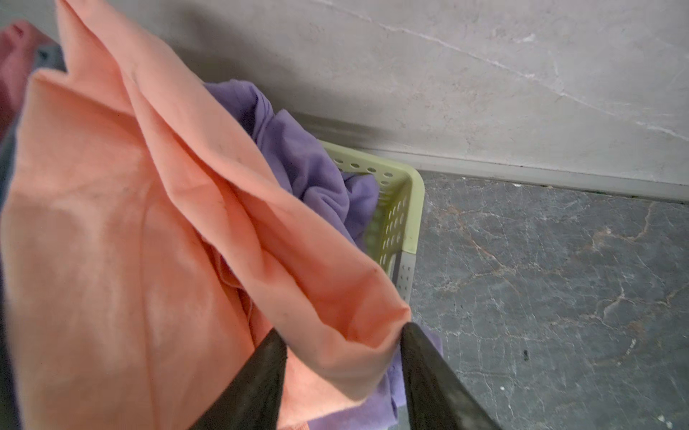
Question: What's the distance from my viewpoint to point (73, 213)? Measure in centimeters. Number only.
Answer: 11.1

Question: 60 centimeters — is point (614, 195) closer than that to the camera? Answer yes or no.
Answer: yes

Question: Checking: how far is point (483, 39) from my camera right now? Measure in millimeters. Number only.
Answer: 183

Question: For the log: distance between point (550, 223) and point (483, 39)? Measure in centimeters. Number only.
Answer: 20.9

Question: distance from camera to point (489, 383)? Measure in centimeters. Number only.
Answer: 22.8

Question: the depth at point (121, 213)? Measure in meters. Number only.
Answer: 0.116

